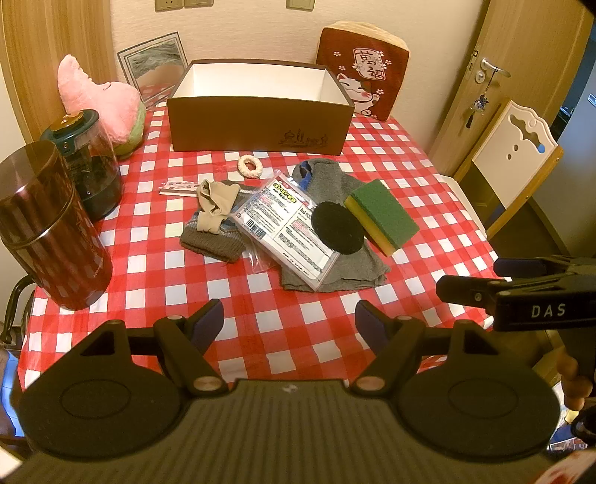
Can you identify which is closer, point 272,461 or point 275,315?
point 272,461

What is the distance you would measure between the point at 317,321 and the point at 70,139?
0.40 meters

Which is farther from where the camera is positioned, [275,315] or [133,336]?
[275,315]

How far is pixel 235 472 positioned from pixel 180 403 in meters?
0.02

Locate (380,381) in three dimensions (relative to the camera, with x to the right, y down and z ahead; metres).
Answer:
(0.023, 0.036, 0.060)

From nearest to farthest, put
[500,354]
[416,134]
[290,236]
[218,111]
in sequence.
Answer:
[500,354], [290,236], [218,111], [416,134]

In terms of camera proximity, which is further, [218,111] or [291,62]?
[291,62]

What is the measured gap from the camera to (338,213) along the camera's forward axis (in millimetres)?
387

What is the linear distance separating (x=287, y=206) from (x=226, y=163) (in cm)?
19.4

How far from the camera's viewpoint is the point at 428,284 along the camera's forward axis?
0.38 metres

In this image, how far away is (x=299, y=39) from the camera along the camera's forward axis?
0.70m

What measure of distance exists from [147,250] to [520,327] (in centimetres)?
41.3

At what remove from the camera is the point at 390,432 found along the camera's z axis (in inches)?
1.68

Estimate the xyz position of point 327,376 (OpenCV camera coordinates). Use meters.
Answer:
(0.042, 0.154, 0.277)

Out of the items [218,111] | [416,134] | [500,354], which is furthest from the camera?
[416,134]

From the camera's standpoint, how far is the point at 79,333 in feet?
0.86

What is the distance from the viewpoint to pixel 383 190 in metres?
0.42

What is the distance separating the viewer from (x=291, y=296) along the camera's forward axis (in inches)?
13.55

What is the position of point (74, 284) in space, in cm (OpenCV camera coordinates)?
(-25.5, 5.6, 25.4)

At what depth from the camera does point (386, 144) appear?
61.2 centimetres

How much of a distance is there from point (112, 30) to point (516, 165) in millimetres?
1485

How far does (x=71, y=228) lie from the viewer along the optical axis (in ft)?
0.75

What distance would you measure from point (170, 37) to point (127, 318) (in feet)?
2.35
